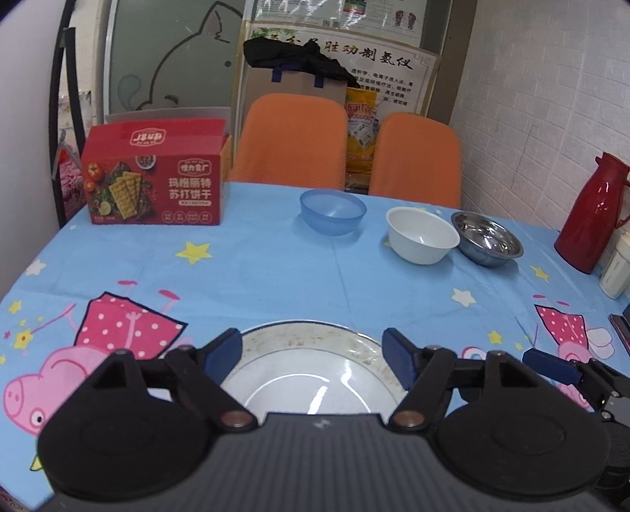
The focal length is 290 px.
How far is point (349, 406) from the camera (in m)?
0.211
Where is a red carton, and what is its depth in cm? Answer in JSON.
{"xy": [158, 171], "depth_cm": 33.9}
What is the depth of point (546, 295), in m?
0.403
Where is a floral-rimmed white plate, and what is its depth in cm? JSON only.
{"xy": [305, 367], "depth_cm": 22.4}
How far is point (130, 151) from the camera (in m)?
0.316
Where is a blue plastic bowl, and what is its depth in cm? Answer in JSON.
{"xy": [340, 221], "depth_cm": 39.4}
